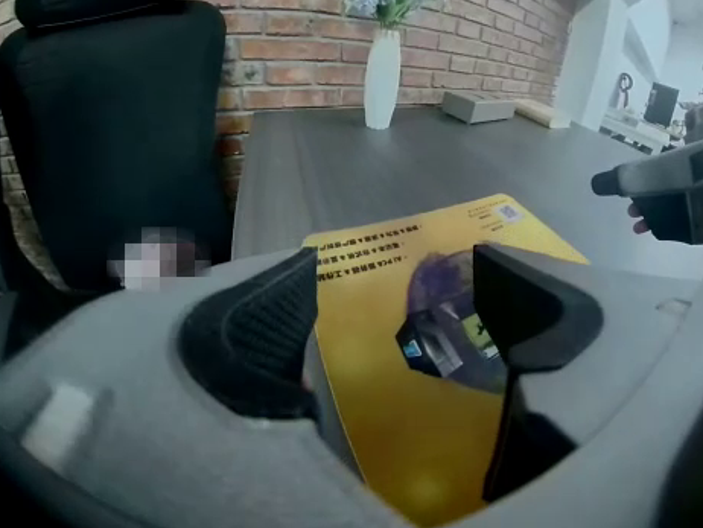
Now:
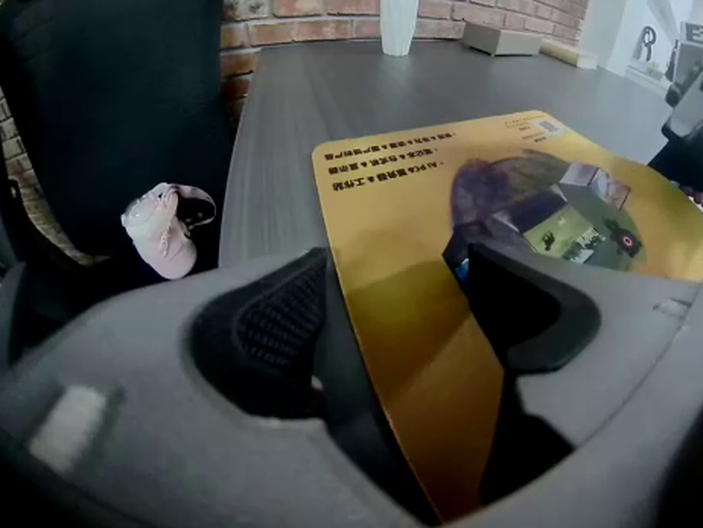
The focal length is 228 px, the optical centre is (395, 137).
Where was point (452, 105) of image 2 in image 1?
[422, 192]
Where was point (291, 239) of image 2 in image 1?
hidden
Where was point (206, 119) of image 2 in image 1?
[199, 180]
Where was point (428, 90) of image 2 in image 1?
[402, 174]
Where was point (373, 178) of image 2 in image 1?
[349, 271]
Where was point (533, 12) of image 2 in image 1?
[509, 75]
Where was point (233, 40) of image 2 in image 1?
[228, 103]
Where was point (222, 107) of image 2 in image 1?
[215, 169]
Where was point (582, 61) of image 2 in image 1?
[554, 122]
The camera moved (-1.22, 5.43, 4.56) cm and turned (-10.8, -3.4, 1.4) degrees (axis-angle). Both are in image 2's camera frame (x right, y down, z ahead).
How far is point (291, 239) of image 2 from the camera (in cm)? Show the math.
In image 1: hidden, so can't triangulate
Depth ~ 11.4 cm
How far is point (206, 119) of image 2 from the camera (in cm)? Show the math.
In image 1: (199, 180)
Lens distortion: too large to triangulate
Depth ~ 35.0 cm
